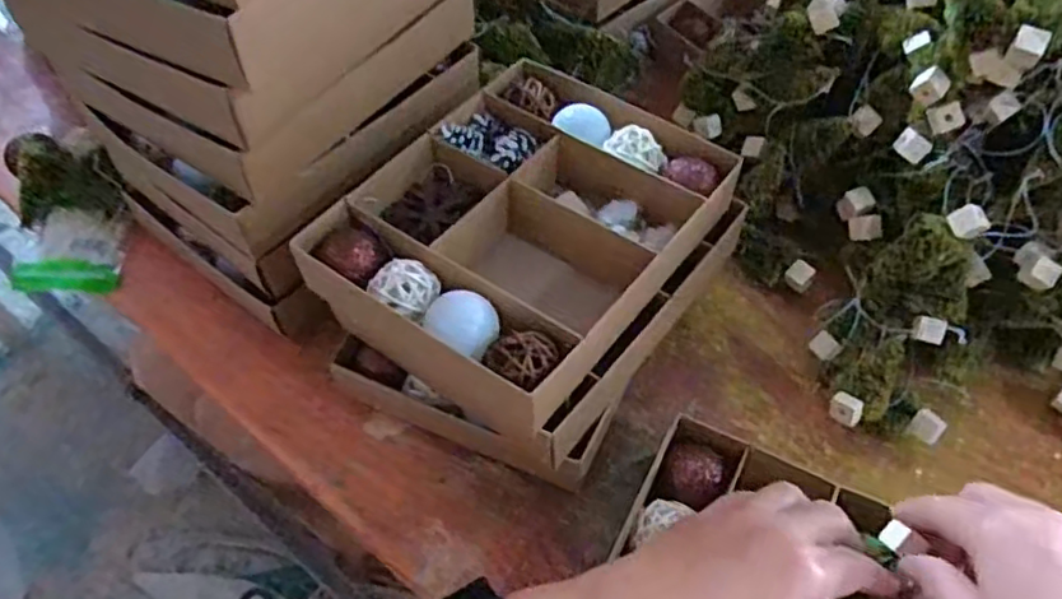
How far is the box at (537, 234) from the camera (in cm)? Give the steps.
Edges: (613, 95), (407, 372)
Actual size ≈ 20.6 cm
Size in the image = √((613 - 407)² + (372 - 95)²) = 345 px
Focal length ≈ 780 px
Depth = focal length × actual size / size in the image = 780 × 20.6 / 345 = 46.6 cm
